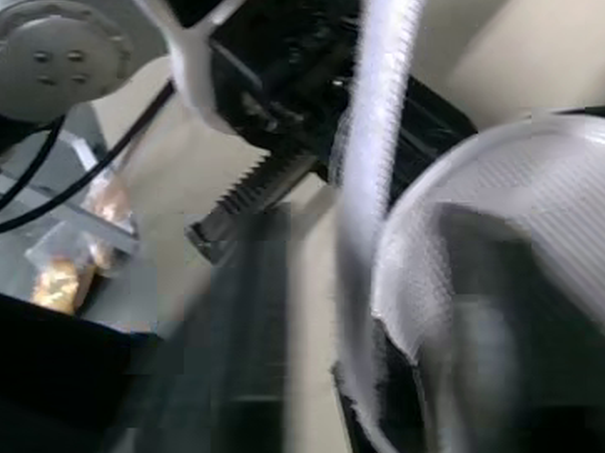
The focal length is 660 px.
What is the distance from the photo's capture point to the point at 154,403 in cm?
6.7

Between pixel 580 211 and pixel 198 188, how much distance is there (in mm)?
205

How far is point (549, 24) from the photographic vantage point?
19.3 cm

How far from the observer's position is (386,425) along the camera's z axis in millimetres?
102

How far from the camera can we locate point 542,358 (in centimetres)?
7.0

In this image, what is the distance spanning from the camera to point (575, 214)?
0.097m

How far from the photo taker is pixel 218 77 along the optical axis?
18.2 centimetres

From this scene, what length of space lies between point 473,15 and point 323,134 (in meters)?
0.080

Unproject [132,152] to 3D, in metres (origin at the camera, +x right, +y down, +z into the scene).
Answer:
(-0.087, -0.038, 0.335)

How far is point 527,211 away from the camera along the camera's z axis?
3.91 inches

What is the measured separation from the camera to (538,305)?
7.6 centimetres

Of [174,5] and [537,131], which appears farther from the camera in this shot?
[174,5]

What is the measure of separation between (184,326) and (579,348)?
0.044 meters

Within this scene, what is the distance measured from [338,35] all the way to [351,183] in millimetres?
82

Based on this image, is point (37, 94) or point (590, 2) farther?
point (37, 94)

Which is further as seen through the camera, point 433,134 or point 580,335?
point 433,134

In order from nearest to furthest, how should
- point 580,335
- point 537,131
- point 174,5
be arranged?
1. point 580,335
2. point 537,131
3. point 174,5

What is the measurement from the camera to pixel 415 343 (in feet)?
0.304

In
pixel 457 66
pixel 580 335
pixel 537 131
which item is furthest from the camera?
pixel 457 66

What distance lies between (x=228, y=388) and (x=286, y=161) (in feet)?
0.419

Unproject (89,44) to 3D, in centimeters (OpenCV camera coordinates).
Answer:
(-7.6, -6.5, 23.1)

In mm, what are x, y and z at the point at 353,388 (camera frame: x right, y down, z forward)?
(8, 25, 101)

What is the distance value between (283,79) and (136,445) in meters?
0.114
